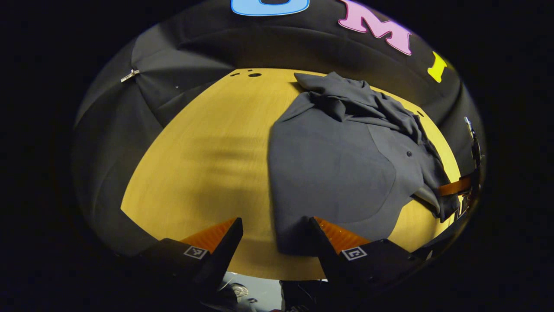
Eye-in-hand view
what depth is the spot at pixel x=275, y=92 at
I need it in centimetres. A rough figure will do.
Maybe 34 cm.

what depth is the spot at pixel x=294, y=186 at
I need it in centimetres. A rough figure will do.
Maybe 17 cm.

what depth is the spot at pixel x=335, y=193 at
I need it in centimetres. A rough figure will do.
Maybe 16 cm.

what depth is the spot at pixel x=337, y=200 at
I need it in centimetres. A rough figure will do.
Maybe 16 cm.

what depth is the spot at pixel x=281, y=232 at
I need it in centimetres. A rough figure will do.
Maybe 14 cm.

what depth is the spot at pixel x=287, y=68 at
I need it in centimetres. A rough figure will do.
Maybe 51 cm.

